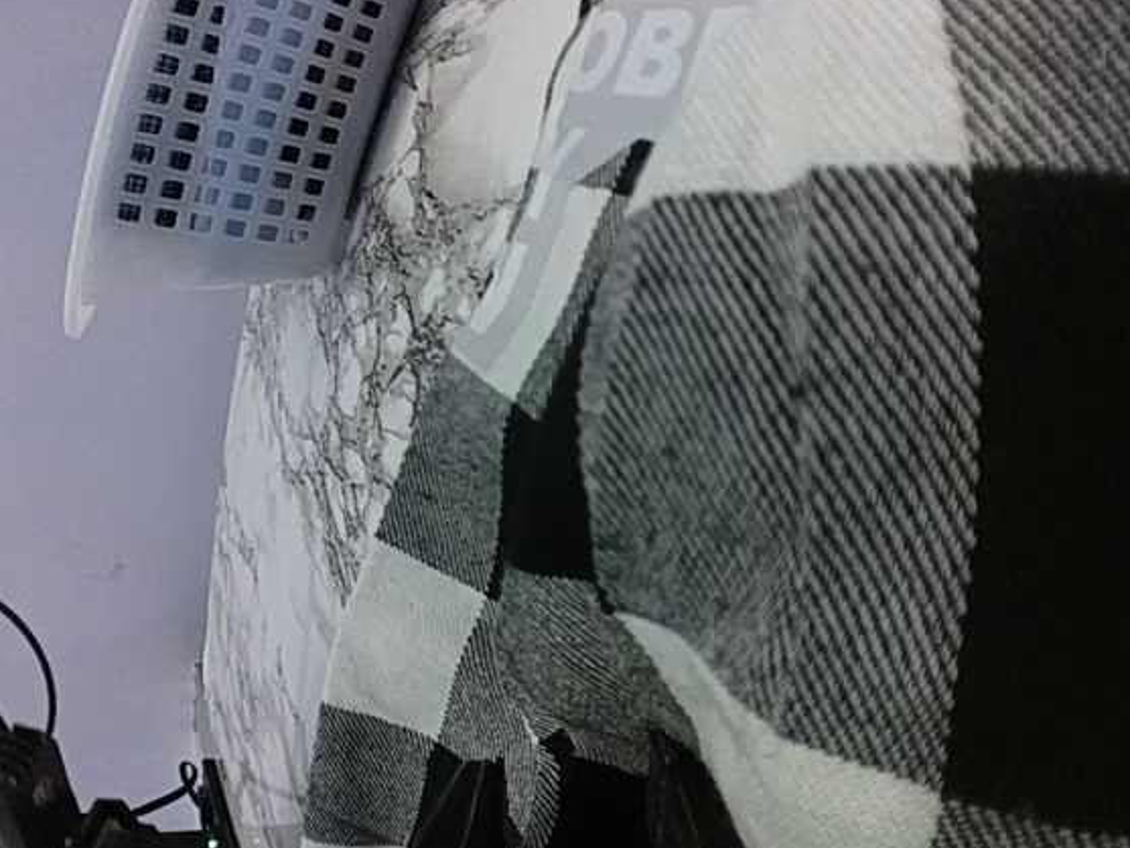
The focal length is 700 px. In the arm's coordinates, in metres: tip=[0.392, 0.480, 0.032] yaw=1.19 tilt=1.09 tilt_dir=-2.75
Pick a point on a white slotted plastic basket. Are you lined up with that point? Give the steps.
White slotted plastic basket: pixel (252, 55)
Where the gripper would land, going straight down: (575, 789)
Gap right in the image: about -0.116 m
Gap up in the image: about 0.206 m
Image right, in the arm's axes = (cos(yaw), sin(yaw)) = (cos(1.19), sin(1.19)) = (0.372, 0.928)
Image up, in the arm's axes = (-sin(yaw), cos(yaw)) = (-0.928, 0.372)
Move = gap right * image right + gap up * image up = -0.116 * (0.372, 0.928) + 0.206 * (-0.928, 0.372) = (-0.234, -0.031) m
Goal = tip + move = (0.392, 0.480) + (-0.234, -0.031) = (0.158, 0.449) m
Distance to move = sqrt((-0.234)^2 + (-0.031)^2) = 0.236 m
Lined up (within 0.02 m)? 0.236 >= 0.02, so no
